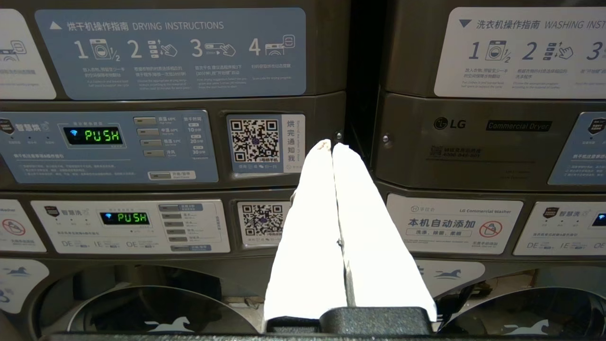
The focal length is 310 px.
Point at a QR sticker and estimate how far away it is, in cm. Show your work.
Location: (255, 133)
Edge pixels: (231, 140), (279, 140)
Size in pixels = 279 - 231 = 48 px
Actual size ≈ 6.3 cm
Distance from the camera = focal length × actual size / size in pixels = 310 × 6.3 / 48 = 40.7 cm
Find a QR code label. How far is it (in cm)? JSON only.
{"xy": [262, 214], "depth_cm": 47.7}
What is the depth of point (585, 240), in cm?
47.1
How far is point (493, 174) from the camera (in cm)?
41.9
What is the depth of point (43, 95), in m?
0.37
